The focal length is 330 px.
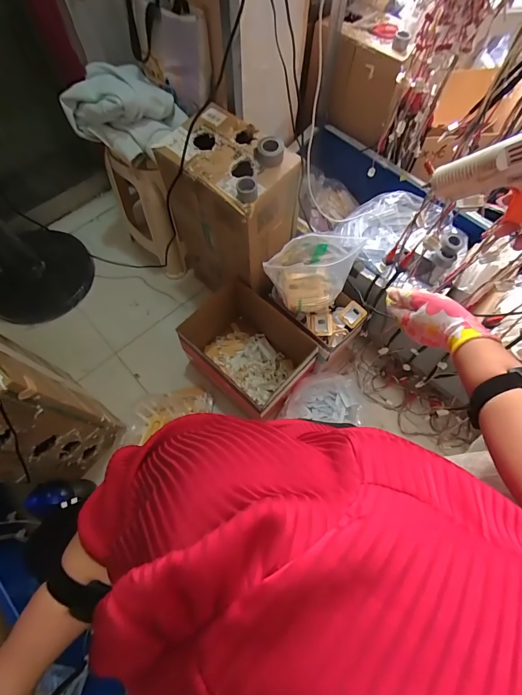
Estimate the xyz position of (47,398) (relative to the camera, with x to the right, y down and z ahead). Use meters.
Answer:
(-0.445, 0.105, 0.694)

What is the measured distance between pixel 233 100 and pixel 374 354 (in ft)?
2.797

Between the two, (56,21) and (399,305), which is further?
(56,21)

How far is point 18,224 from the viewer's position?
3.875ft

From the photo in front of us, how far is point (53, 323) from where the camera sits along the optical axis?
1255 mm

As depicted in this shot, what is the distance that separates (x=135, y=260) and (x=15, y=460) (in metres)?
0.879

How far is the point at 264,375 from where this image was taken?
1138 millimetres

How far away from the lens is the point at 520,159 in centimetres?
37.4

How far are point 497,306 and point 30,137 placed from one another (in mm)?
1809

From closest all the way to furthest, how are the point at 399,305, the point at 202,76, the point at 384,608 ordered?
the point at 384,608 < the point at 399,305 < the point at 202,76

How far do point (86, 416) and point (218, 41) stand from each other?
1016 millimetres

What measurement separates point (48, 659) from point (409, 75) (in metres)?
1.368

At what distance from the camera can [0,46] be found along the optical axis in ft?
3.315

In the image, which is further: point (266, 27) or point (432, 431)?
point (432, 431)

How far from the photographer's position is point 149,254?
1.399 m

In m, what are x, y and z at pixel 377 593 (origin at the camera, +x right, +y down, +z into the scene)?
(0.041, 0.087, 0.118)

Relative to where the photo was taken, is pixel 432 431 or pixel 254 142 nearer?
pixel 254 142

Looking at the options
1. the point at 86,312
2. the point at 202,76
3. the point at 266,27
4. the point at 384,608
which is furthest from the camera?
the point at 86,312

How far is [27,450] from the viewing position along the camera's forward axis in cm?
74.6

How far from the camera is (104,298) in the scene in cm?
134.0

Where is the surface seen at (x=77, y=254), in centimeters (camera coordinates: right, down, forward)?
(-68.0, -34.5, 123.7)

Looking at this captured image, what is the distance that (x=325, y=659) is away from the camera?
0.106 meters

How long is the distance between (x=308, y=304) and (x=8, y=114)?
1.337 meters
